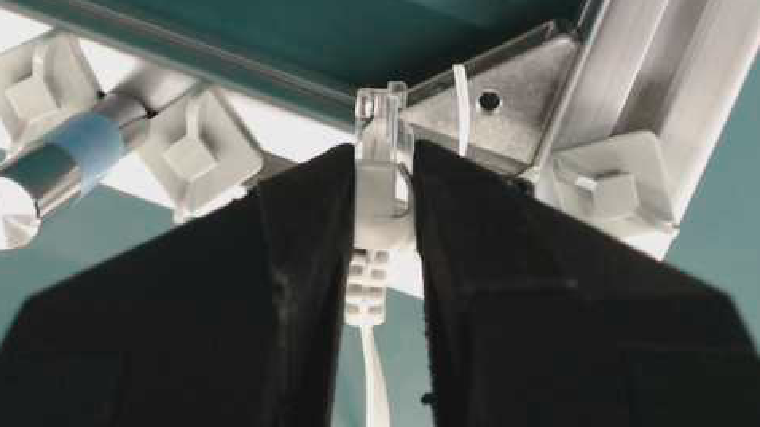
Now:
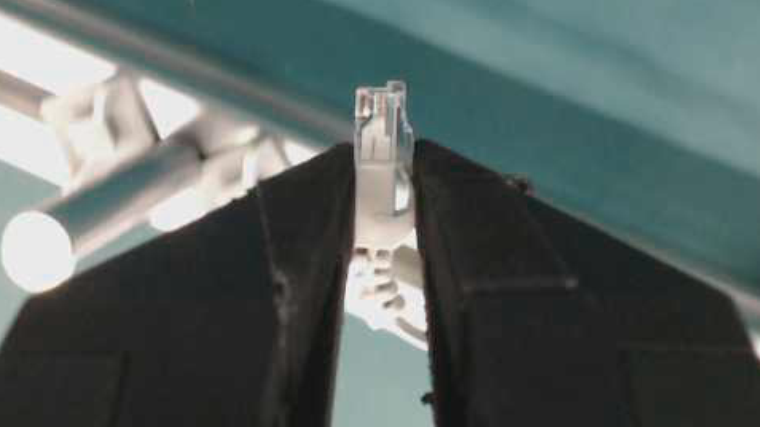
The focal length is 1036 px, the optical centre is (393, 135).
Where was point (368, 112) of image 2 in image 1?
moved
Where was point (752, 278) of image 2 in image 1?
[327, 67]
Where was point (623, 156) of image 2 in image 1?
out of view
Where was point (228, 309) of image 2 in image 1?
on the gripper
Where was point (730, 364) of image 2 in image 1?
on the gripper
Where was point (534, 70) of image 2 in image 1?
out of view
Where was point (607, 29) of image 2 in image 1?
out of view
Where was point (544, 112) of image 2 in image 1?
out of view
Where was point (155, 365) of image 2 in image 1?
on the gripper
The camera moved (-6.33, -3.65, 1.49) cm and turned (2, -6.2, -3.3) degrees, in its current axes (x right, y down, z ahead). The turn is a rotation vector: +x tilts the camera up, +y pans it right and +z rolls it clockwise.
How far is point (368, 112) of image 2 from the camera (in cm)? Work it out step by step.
Match in image 1: it moved, so can't triangulate
Estimated depth ~ 16.0 cm
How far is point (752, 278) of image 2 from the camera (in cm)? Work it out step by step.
Match in image 1: (327, 67)
Lens distortion: small
Corrected for the turn = (327, 67) rotated by (-2, 6.2, 3.3) degrees = (442, 103)
Parallax in x = 442 - 752 = -310 px
Pixels from centre = 442 - 393 = 49 px
Depth = (focal length * move right - pixels from centre * move ahead) / parallax = (1036 * (-6.33) - 49 * 1.49) / (-310) = (-6557.88 - 73.01) / (-310) = -6630.89 / (-310) = 21.4 cm
